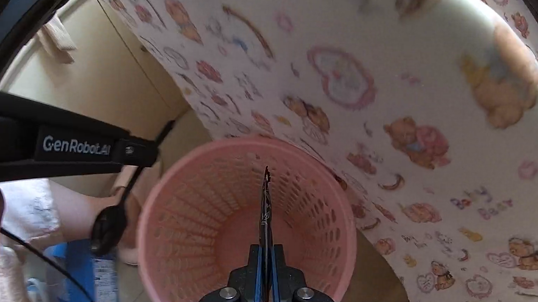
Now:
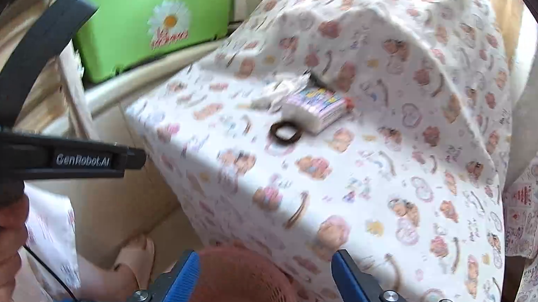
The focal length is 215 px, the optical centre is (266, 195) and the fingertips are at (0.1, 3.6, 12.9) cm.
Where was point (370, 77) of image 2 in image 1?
out of view
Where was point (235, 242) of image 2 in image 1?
[259, 132]
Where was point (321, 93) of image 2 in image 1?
out of view
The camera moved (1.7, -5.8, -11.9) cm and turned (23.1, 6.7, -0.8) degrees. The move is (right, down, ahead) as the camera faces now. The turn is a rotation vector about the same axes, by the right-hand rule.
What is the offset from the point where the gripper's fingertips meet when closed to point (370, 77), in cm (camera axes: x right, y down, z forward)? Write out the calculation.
In image 1: out of view, so can't triangulate
Depth by eye ≈ 23.7 cm
Right of the camera ≈ 14.4 cm
Down from the camera ≈ -16.3 cm
Offset = (right, down, depth) - fingertips = (14.4, -16.3, 23.7) - (0.1, 3.6, 12.9) = (14.3, -19.9, 10.8) cm
Between the fingers? no
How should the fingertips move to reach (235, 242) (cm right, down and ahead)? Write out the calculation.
In image 1: (259, 132)
Lens distortion: too large to triangulate
Depth by eye ≈ 37.0 cm
Right of the camera ≈ -5.4 cm
Down from the camera ≈ 8.3 cm
Offset = (right, down, depth) - fingertips = (-5.4, 8.3, 37.0) - (0.1, 3.6, 12.9) = (-5.5, 4.7, 24.1) cm
Between the fingers? no
